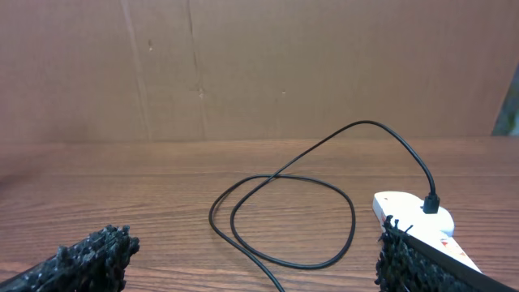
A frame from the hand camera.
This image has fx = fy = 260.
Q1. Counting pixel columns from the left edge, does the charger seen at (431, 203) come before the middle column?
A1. No.

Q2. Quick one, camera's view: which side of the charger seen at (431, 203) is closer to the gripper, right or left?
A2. Left.

